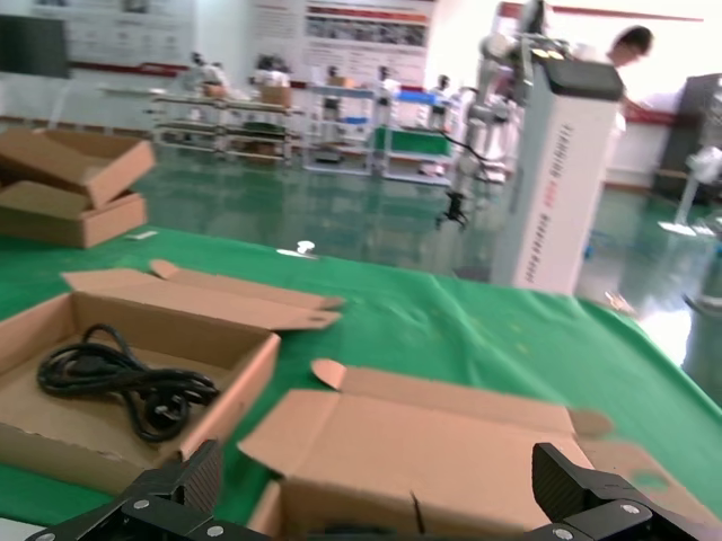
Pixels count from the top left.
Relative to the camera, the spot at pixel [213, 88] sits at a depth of 515.0 cm.
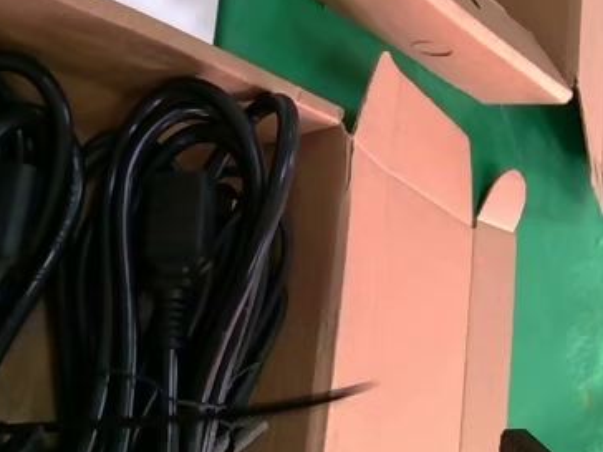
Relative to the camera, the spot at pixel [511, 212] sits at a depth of 40.6 cm.
